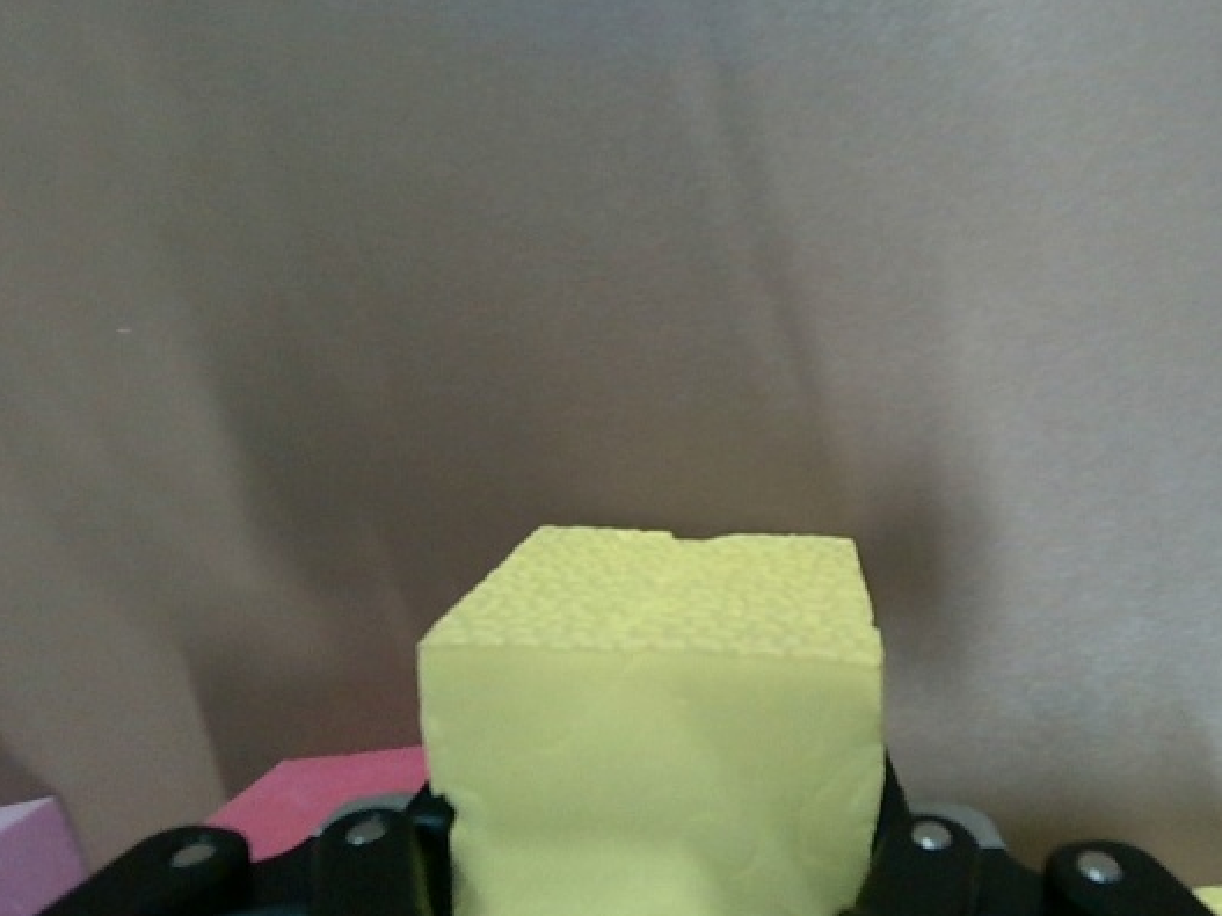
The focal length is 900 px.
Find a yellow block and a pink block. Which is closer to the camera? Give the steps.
Yellow block: at (652, 708), depth ≈ 11.2 cm
Pink block: at (293, 801), depth ≈ 17.4 cm
Comparison: 11.2 < 17.4
Closer: yellow block
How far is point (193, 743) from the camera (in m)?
0.195
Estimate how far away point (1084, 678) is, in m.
0.164
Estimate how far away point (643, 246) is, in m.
0.165
